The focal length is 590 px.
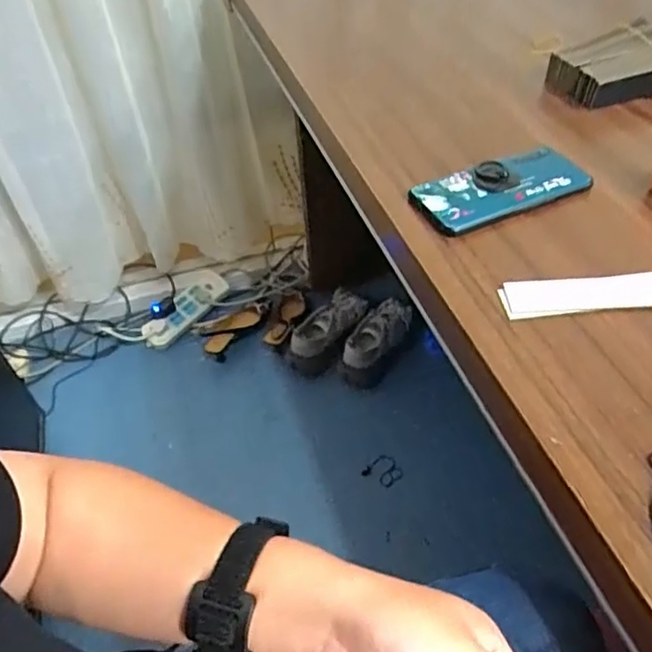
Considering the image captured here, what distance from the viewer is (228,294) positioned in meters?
1.49

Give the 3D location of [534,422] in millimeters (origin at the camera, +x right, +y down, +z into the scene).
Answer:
(135, 62, 380)

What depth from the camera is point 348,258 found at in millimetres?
1570

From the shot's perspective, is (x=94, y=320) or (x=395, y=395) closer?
(x=395, y=395)

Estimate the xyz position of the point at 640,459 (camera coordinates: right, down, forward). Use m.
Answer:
(0.191, 0.081, 0.354)

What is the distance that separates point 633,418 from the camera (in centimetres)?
37.0

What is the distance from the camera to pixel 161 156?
132.4 cm

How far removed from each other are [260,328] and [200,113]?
49.4 centimetres

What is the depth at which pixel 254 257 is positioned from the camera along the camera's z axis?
1.56m

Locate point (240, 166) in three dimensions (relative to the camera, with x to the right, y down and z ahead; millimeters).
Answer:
(-202, -376, 1418)

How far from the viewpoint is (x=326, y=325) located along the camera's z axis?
1379mm

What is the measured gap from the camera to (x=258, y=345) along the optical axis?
4.642 ft

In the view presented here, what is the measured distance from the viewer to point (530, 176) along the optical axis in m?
0.55

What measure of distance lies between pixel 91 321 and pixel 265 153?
0.59 metres

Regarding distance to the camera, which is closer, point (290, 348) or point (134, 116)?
point (134, 116)

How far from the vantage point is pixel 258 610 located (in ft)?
0.99

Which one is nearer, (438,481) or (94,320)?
(438,481)

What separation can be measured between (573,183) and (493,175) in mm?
72

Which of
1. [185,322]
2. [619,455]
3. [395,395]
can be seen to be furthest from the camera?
[185,322]

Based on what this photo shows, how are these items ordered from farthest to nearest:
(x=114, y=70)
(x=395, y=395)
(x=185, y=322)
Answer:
(x=185, y=322) > (x=395, y=395) > (x=114, y=70)

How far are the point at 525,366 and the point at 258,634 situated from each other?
0.777 ft

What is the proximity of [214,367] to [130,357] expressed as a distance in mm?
201

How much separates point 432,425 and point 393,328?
25.5 centimetres
